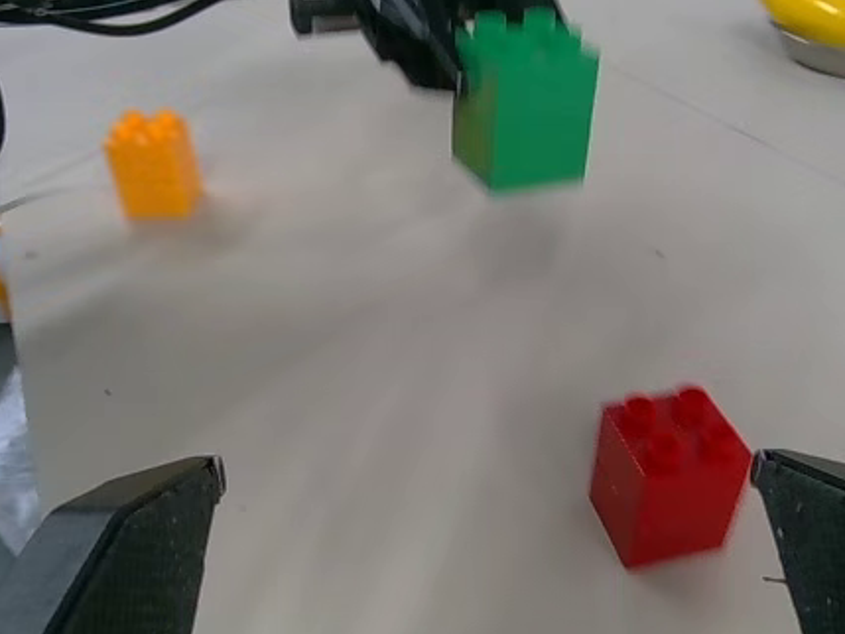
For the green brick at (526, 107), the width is 0.05 m.
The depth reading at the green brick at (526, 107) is 0.27 m.
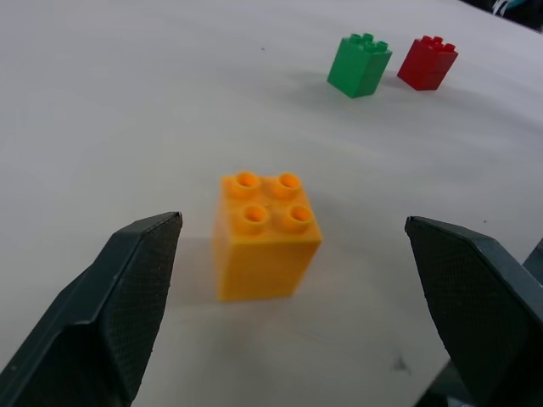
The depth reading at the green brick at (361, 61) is 0.26 m.
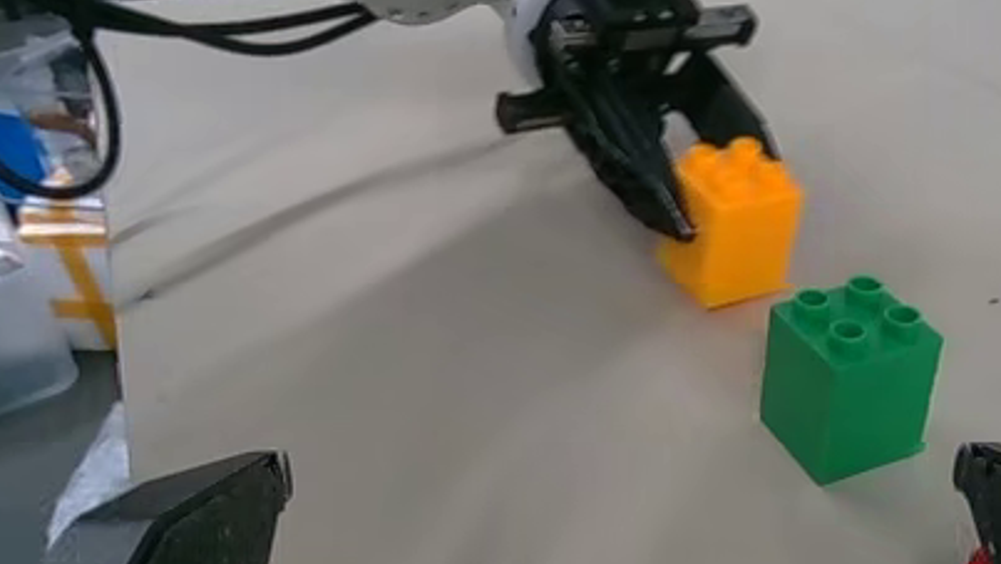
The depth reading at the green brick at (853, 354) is 0.24 m.
